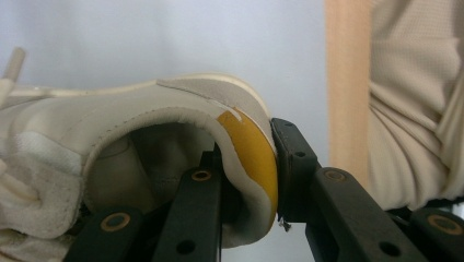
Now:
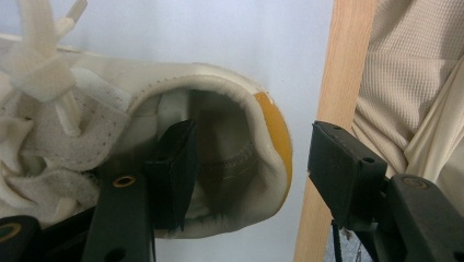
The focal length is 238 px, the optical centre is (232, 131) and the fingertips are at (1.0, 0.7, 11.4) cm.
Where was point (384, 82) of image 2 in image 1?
[400, 68]
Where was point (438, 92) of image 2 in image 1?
[459, 71]
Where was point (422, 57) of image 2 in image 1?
[437, 38]
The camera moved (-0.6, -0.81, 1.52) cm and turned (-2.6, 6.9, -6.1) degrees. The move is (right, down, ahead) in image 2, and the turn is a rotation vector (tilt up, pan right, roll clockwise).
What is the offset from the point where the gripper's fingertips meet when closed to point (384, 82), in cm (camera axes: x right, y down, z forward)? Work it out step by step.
Same point in image 1: (400, 68)
Lens distortion: small
With the camera's turn undone = (400, 68) rotated by (2.6, -6.9, 6.1) degrees = (368, 77)
Disparity in x = 368 - 384 = -16 px
Pixels from centre = 368 - 232 = 136 px
Depth = (focal length * move right - pixels from centre * move ahead) / disparity = (238 * (-0.6) - 136 * 1.52) / (-16) = (-142.8 - 206.72) / (-16) = -349.52 / (-16) = 21.8 cm
Right of the camera ~ 14.1 cm
Down from the camera ~ -4.5 cm
From the fingertips = (right, down, depth) - fingertips = (14.1, -4.5, 21.8) - (1.0, 0.7, 11.4) = (13.1, -5.2, 10.4) cm
Is that point where the fingertips would close? no
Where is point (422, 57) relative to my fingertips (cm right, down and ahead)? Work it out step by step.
Same point in image 1: (437, 38)
Lens distortion: small
With the camera's turn undone = (437, 38) rotated by (2.6, -6.9, 6.1) degrees = (403, 54)
Disparity in x = 403 - 422 = -19 px
Pixels from centre = 403 - 232 = 171 px
Depth = (focal length * move right - pixels from centre * move ahead) / disparity = (238 * (-0.6) - 171 * 1.52) / (-19) = (-142.8 - 259.92) / (-19) = -402.72 / (-19) = 21.2 cm
Right of the camera ~ 17.2 cm
Down from the camera ~ -6.7 cm
From the fingertips = (right, down, depth) - fingertips = (17.2, -6.7, 21.2) - (1.0, 0.7, 11.4) = (16.2, -7.4, 9.8) cm
Is that point where the fingertips would close? no
